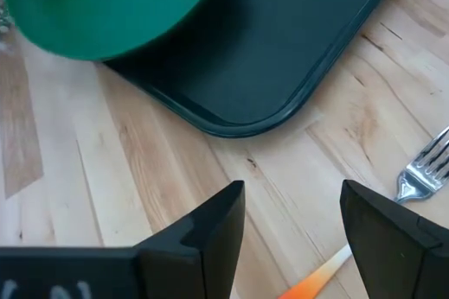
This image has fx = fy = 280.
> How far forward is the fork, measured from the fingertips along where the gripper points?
95 mm
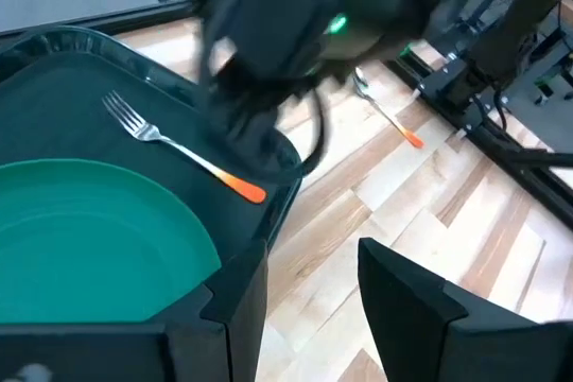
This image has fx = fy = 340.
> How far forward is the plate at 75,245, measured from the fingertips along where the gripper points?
163 mm
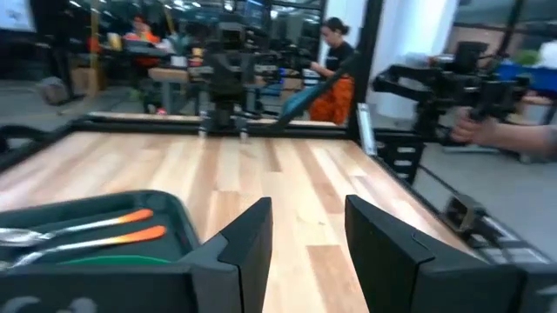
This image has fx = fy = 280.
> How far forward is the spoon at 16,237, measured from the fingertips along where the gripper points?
176 mm
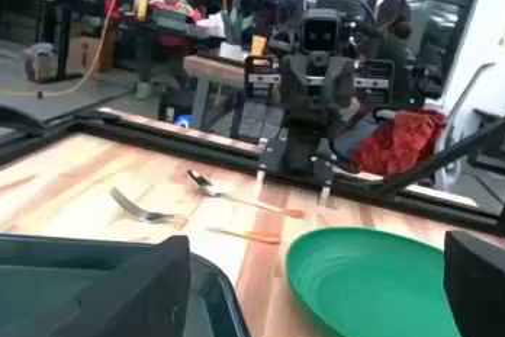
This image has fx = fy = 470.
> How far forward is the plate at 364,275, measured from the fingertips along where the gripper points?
352 mm
